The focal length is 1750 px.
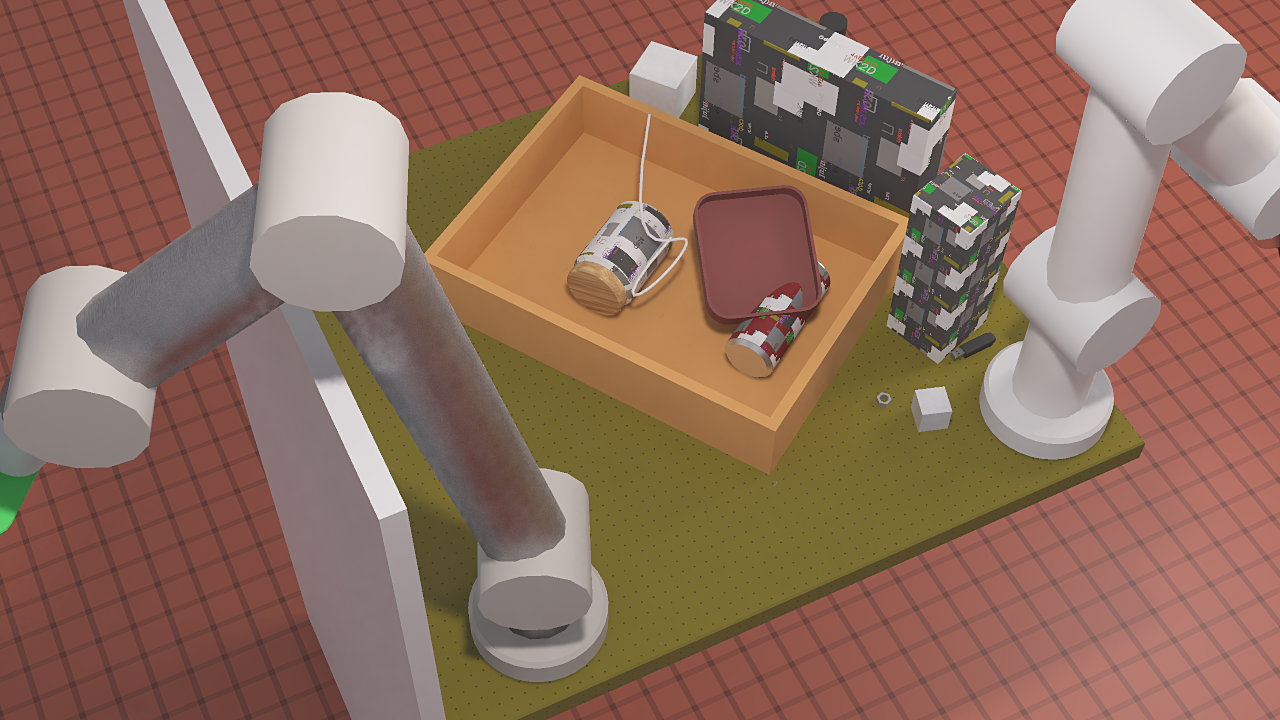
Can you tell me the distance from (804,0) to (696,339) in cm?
177.0

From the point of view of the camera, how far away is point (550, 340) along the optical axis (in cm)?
171.8

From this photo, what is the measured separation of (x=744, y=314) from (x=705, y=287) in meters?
0.047

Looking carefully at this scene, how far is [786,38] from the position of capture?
1758 mm

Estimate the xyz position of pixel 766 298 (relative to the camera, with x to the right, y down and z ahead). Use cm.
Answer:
(12.6, -6.1, 174.1)

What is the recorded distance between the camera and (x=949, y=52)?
10.849 ft

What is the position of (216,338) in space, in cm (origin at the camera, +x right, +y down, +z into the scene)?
(-27.7, -1.4, 114.6)

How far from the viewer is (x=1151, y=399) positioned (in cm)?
283.8

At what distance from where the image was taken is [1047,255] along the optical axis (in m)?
1.563

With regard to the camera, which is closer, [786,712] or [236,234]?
[236,234]

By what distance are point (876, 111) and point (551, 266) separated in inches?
14.61

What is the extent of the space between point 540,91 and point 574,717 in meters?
1.250

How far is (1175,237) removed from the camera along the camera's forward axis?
304.2 centimetres

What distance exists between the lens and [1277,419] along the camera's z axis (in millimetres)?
2817

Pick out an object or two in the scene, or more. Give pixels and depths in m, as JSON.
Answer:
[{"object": "box", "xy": [822, 102], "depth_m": 1.767}, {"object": "cube", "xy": [931, 409], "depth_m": 1.692}]

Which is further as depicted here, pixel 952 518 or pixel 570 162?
pixel 570 162

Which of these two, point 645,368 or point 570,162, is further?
point 570,162

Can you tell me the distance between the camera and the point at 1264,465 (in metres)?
2.765
